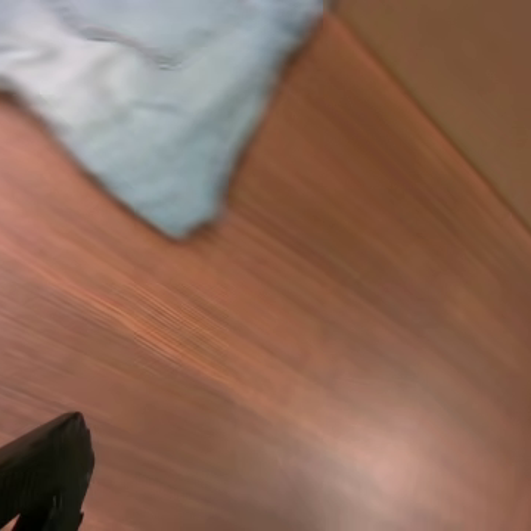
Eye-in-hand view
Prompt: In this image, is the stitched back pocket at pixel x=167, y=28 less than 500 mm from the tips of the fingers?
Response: yes

